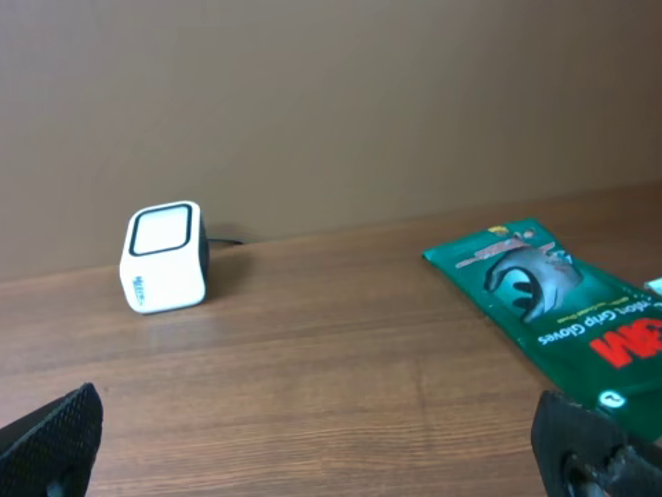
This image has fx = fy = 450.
Approach-axis distance from fingertips to the green packet, please. (in centimeters)
18.1

Say whether the arm needs to shift left or right to align with the green packet.
right

